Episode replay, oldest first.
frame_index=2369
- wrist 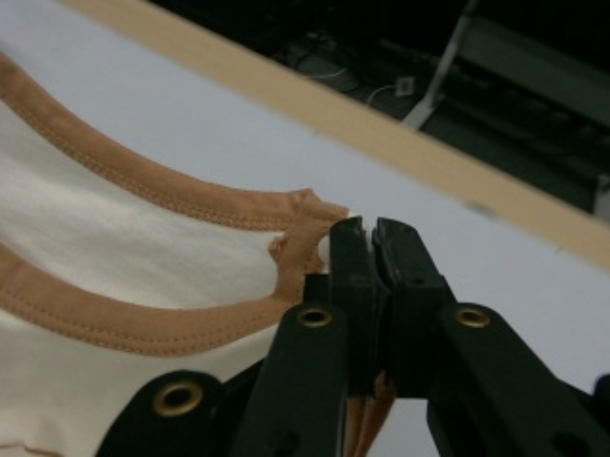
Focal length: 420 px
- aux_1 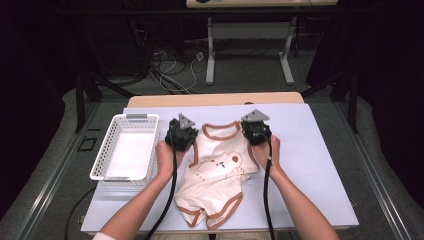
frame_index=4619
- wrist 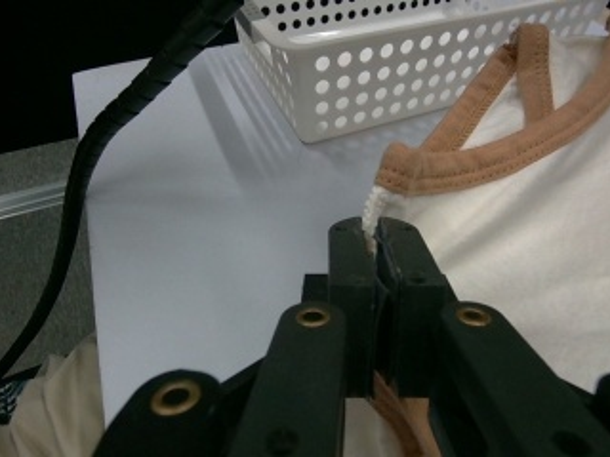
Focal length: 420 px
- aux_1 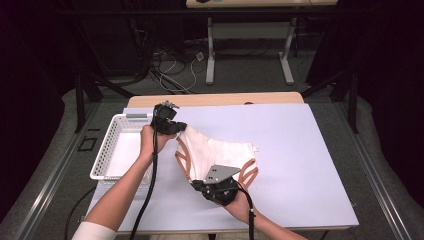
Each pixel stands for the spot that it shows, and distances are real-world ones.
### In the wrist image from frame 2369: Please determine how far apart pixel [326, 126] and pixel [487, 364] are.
Around 306 mm, point to point.

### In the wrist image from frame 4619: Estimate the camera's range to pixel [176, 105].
The camera is 327 mm from pixel [176, 105].

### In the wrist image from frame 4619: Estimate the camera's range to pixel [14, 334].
Close to 937 mm.

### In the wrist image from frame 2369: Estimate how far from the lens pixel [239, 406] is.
I'd say 65 mm.

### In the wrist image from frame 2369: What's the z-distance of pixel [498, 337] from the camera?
That's 65 mm.

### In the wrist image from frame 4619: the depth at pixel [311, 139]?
Roughly 281 mm.

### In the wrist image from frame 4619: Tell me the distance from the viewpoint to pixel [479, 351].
61 mm, roughly.

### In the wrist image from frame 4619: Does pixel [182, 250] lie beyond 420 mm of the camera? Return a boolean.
false

